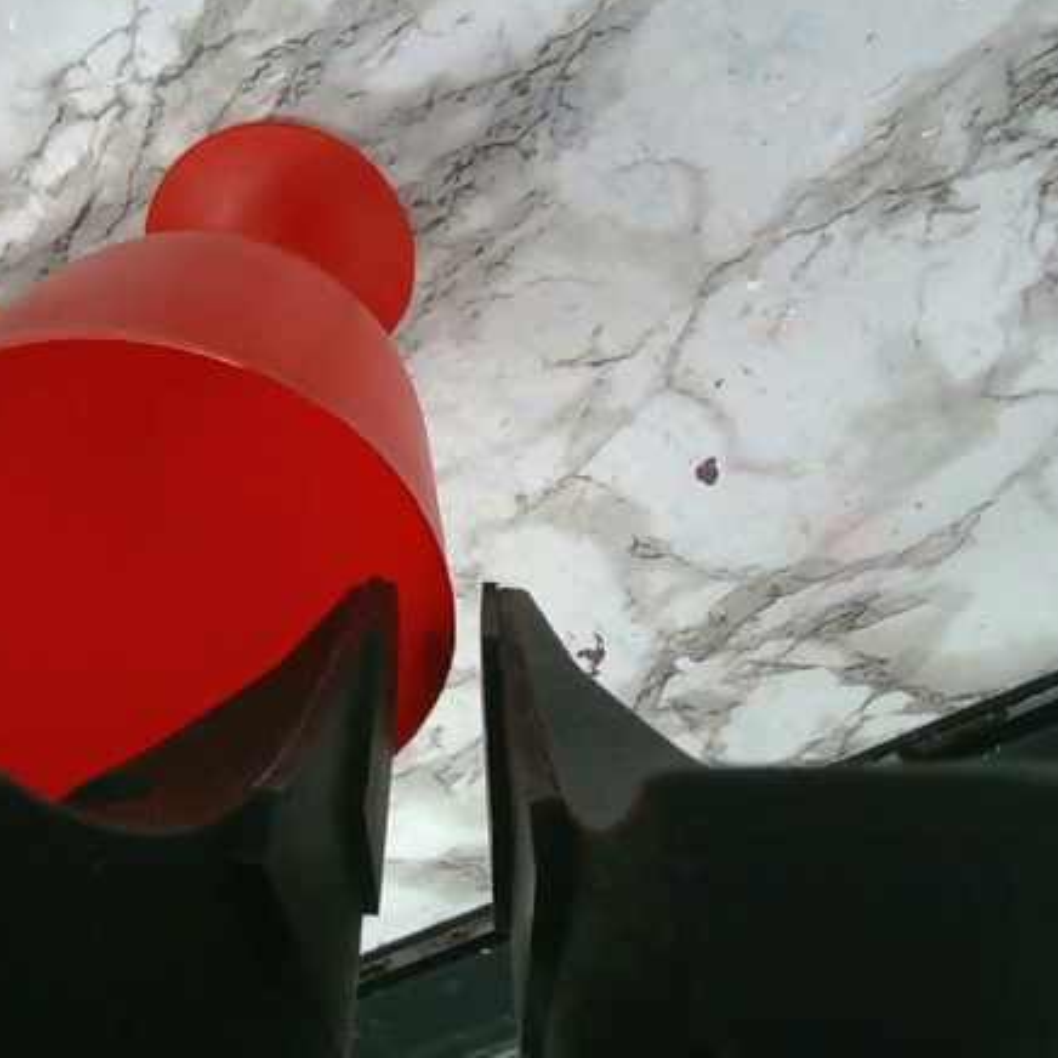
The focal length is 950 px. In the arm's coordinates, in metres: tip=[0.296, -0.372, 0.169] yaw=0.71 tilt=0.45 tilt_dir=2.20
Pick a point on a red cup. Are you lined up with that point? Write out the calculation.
Red cup: at (95, 518)
Going straight down, the gripper lands at: (441, 343)
Offset right in the picture ≈ -0.052 m
Offset up in the picture ≈ 0.015 m (measured in the arm's xy plane; from this camera angle, the point appears below the landing spot)
Picture right, in the arm's axes = (cos(yaw), sin(yaw)) = (cos(0.71), sin(0.71)) = (0.758, 0.652)
Picture up, in the arm's axes = (-sin(yaw), cos(yaw)) = (-0.652, 0.758)
Move = offset right × picture right + offset up × picture up = -0.052 × (0.758, 0.652) + 0.015 × (-0.652, 0.758) = (-0.049, -0.023) m
New position = tip + move = (0.296, -0.372) + (-0.049, -0.023) = (0.247, -0.395) m
Distance to move = √((-0.049)² + (-0.023)²) = 0.054 m
Lined up (within 0.02 m)? 0.054 ≥ 0.02, so no
